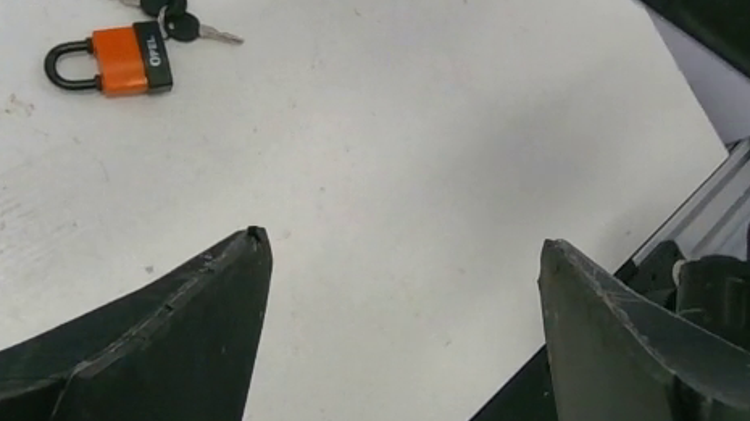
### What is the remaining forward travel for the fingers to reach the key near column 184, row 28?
29.9 centimetres

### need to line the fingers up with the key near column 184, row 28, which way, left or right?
left

